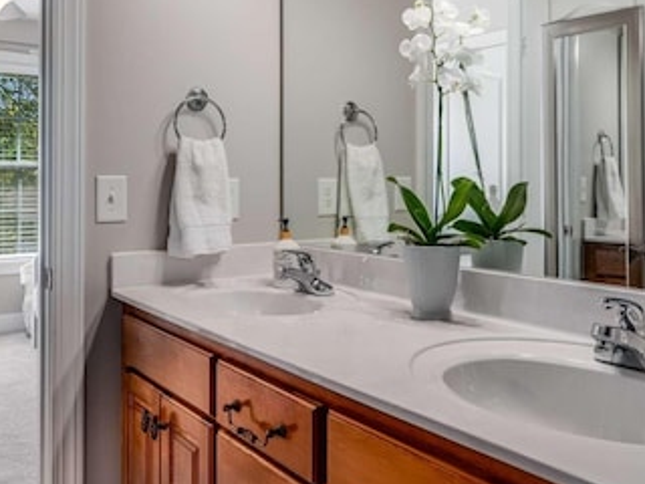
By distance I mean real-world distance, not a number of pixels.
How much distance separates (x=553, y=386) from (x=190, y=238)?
3.64 ft

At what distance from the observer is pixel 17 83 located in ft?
17.5

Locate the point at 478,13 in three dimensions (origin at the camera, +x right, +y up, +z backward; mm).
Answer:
(375, 551, -1614)

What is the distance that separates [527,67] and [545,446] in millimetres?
960

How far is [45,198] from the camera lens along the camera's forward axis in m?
1.85

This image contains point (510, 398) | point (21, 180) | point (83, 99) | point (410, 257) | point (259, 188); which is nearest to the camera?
point (510, 398)

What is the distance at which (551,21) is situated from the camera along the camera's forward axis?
145 centimetres

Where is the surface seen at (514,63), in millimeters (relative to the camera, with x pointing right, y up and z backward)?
(441, 411, -1549)

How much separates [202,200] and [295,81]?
1.66 feet

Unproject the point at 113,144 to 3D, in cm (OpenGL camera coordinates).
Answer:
(-58, 28, -192)

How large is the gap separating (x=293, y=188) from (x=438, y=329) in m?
0.90

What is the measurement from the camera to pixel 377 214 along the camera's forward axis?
1.98 m

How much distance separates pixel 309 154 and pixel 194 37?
50 cm

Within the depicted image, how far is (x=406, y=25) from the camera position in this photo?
1.84 m

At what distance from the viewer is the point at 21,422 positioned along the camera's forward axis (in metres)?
3.49

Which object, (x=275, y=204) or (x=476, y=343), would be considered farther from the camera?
(x=275, y=204)

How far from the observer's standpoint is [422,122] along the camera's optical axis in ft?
5.95

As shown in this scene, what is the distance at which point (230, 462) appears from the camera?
4.70ft

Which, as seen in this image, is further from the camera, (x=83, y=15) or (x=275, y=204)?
(x=275, y=204)

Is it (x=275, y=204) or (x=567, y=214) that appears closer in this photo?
(x=567, y=214)

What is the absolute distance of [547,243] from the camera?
149cm

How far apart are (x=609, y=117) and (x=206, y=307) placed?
1021mm

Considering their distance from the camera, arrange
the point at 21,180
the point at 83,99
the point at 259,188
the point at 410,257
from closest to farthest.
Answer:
the point at 410,257
the point at 83,99
the point at 259,188
the point at 21,180
